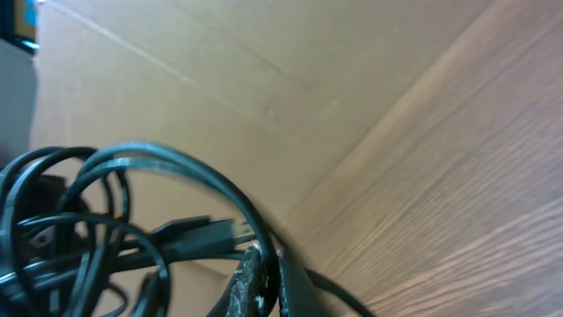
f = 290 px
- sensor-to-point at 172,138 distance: 0.75 m.
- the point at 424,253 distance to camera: 0.38 m.
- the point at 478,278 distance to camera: 0.31 m.
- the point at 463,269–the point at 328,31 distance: 0.46 m.
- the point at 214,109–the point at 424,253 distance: 0.53 m.
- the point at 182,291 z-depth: 1.05 m.
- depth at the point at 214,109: 0.69 m.
